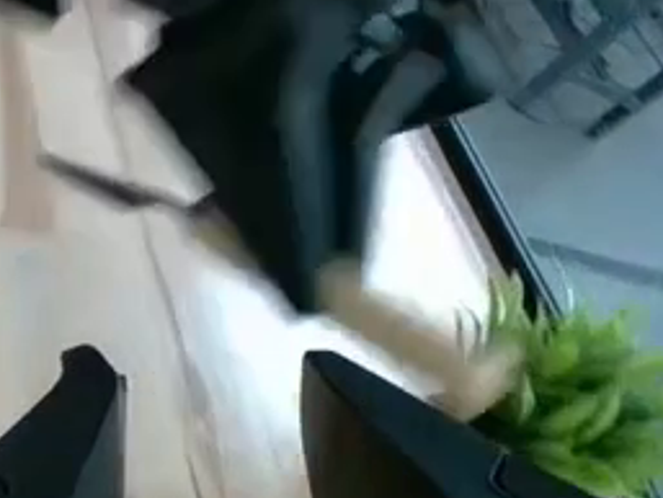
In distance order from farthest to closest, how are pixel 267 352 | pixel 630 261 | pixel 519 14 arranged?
pixel 519 14 > pixel 630 261 > pixel 267 352

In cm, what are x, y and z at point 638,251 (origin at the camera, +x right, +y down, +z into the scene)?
(115.3, 1.0, 356.4)

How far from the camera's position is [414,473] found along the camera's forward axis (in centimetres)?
7.5

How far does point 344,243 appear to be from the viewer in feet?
0.675

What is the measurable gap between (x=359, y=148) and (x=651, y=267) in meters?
3.550

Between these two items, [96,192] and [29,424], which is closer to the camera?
[29,424]

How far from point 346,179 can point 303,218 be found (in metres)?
0.020

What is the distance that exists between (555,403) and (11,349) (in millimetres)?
231

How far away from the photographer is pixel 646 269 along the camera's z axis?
11.589 ft

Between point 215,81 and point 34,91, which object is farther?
point 34,91

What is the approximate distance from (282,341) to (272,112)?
0.291m

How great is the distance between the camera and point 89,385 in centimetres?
9.1

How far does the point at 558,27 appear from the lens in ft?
12.469

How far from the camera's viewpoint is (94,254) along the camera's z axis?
0.413 metres

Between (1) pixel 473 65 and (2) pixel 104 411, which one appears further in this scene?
(1) pixel 473 65

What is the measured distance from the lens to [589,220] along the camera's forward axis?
135.36 inches

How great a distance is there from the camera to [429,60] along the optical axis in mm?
243

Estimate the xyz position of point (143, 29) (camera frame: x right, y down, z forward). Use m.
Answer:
(-0.129, -0.151, 0.564)

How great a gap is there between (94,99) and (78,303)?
152 mm

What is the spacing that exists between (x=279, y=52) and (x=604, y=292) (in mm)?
3099

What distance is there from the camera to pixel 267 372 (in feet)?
1.483

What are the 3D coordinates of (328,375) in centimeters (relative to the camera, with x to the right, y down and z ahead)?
(-0.1, 1.5, 9.9)

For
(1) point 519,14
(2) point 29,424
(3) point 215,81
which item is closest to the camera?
(2) point 29,424
